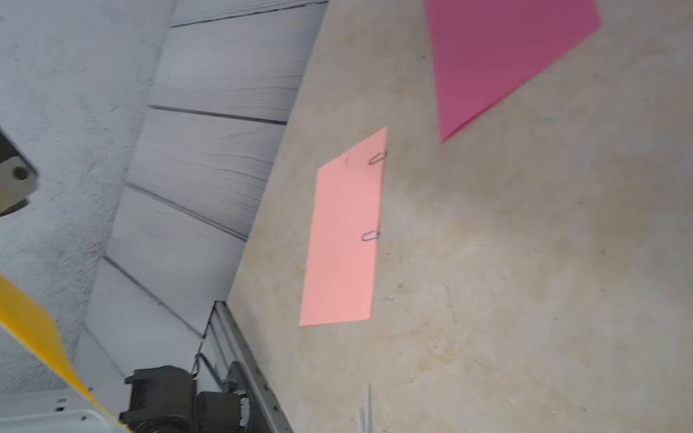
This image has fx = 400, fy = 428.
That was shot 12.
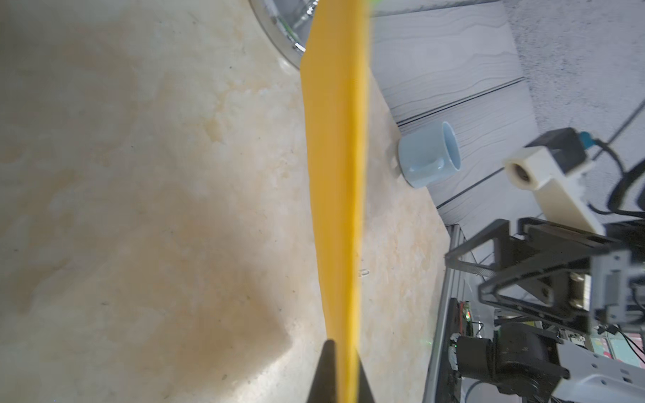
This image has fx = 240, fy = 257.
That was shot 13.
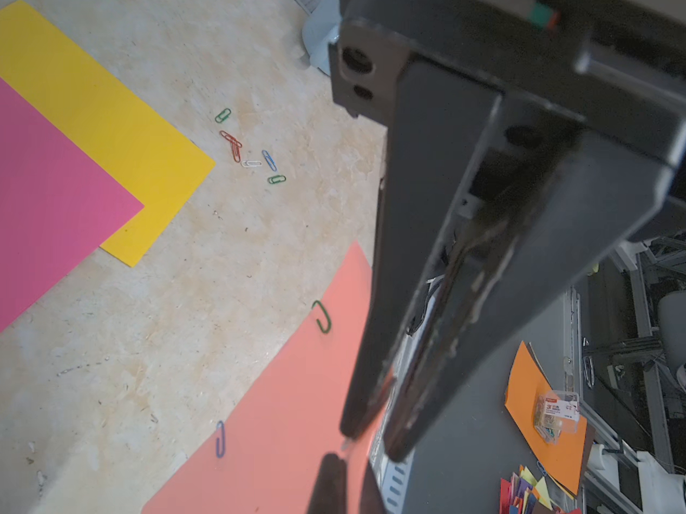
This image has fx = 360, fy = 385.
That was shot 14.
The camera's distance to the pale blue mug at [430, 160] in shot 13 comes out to 40.6 centimetres.
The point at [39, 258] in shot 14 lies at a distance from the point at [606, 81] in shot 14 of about 36.0 centimetres.
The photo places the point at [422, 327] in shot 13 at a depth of 38.0 centimetres.
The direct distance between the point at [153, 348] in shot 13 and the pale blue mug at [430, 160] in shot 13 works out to 41.6 centimetres.
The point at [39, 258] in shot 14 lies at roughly 28.2 centimetres from the camera.
